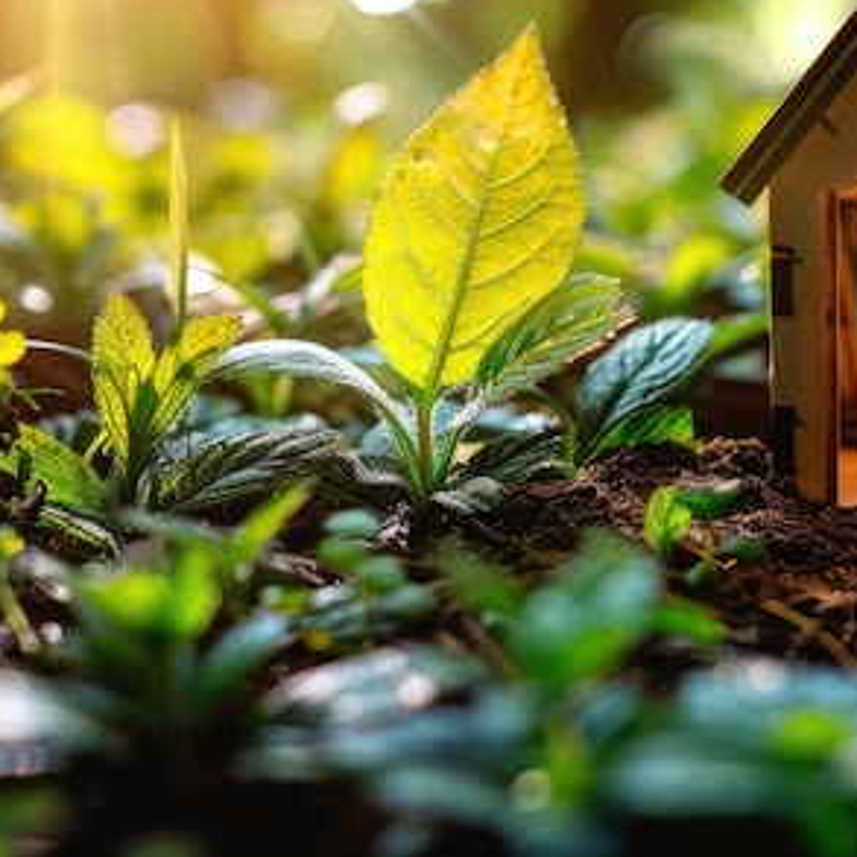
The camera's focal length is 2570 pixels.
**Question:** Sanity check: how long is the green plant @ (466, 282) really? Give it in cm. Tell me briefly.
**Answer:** close to 11.0 centimetres

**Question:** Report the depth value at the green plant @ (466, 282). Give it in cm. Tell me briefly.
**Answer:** I'd estimate 60.4 centimetres.

